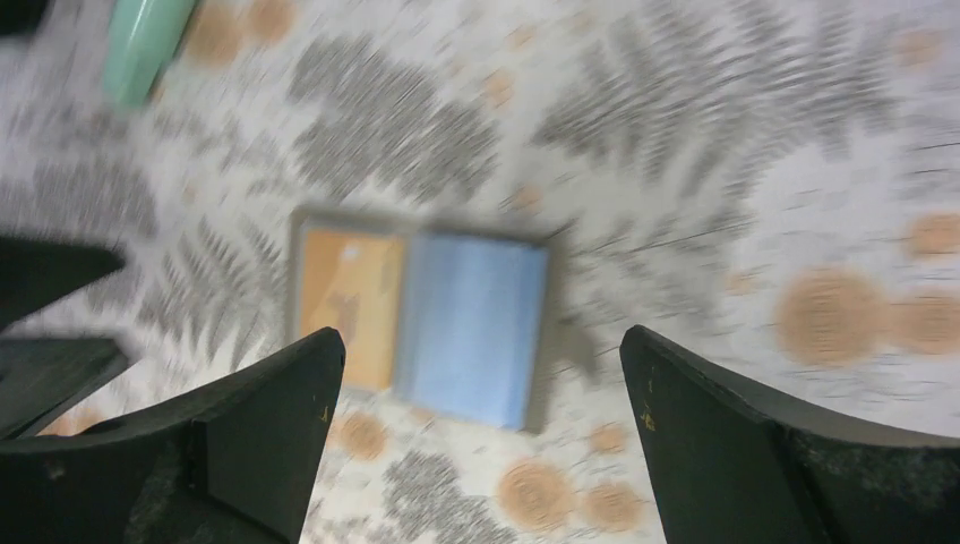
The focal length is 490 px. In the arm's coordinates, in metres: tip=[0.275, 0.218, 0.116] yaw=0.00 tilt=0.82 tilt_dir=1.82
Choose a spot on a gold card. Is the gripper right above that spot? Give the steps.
Gold card: at (351, 260)
Going straight down, the gripper lands at: (538, 294)
Error right in the image ≈ -0.107 m
Error up in the image ≈ 0.017 m
Image right, in the arm's axes = (cos(yaw), sin(yaw)) = (cos(0.00), sin(0.00)) = (1.000, 0.000)
Image up, in the arm's axes = (-sin(yaw), cos(yaw)) = (0.000, 1.000)
Move = error right × image right + error up × image up = -0.107 × (1.000, 0.000) + 0.017 × (0.000, 1.000) = (-0.107, 0.017) m
Target = tip + move = (0.275, 0.218) + (-0.107, 0.017) = (0.168, 0.235) m
Length of the move = √((-0.107)² + 0.017²) = 0.108 m
Lined up (within 0.02 m)? 0.108 ≥ 0.02, so no
